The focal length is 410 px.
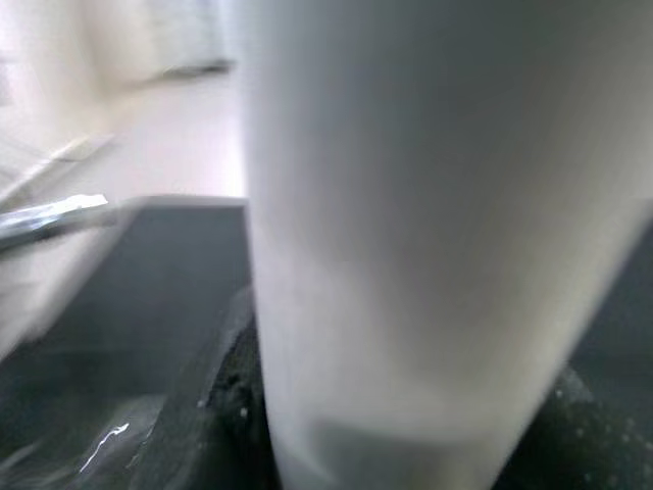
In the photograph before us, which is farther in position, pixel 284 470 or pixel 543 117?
pixel 284 470

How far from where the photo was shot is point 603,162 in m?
0.04

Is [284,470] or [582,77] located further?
[284,470]

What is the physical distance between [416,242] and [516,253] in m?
0.01

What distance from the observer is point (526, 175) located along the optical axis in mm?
40

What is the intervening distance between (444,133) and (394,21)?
0.035ft

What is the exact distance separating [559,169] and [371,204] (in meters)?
0.02

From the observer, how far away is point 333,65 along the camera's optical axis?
0.127 ft

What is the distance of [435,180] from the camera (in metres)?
0.04

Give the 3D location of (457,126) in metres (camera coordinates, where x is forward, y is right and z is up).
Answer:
(0.038, 0.012, 0.011)

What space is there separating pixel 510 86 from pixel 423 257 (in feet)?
0.06

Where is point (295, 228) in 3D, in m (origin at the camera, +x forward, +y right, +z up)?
(0.049, -0.004, 0.001)

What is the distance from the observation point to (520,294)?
0.155ft

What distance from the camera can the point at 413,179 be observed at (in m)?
0.04

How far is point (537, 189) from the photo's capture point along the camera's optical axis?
0.134 ft

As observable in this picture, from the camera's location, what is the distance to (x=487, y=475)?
61 mm

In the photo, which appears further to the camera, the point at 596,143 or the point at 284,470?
the point at 284,470

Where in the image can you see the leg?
[429,234]
